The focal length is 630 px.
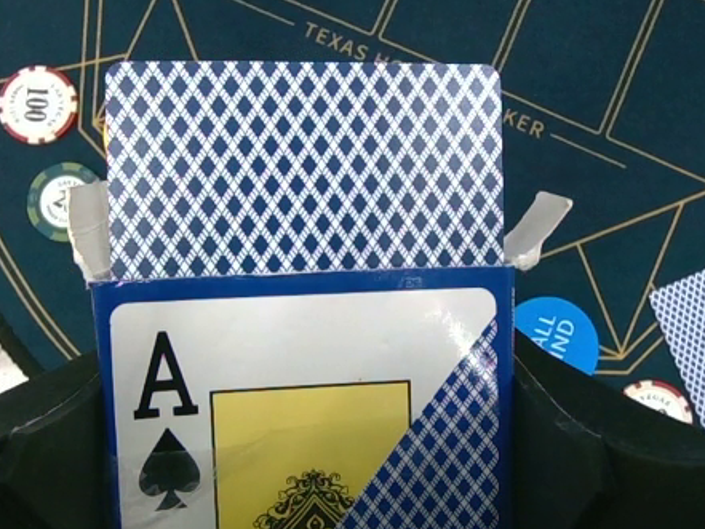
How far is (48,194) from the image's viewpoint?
1.030 ft

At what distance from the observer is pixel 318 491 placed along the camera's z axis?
9.8 centimetres

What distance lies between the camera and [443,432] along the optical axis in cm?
9.9

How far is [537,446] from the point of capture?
9.0cm

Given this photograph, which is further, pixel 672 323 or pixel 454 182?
pixel 672 323

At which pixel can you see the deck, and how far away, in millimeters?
(301, 438), 98 millimeters

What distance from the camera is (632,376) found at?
0.31 m

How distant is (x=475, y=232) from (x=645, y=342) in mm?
250

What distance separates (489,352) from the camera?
0.325 ft

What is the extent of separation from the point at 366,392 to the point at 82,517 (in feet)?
0.14

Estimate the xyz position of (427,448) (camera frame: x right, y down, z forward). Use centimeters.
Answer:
(1.2, 2.9, 9.9)

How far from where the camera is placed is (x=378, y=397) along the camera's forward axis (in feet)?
0.32

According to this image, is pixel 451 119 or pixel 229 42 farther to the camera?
pixel 229 42

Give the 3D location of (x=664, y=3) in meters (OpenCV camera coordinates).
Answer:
(0.162, -0.135, 0.316)

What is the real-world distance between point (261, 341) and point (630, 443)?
0.05 meters

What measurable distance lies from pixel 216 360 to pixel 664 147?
0.958ft

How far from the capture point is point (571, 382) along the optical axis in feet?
0.31
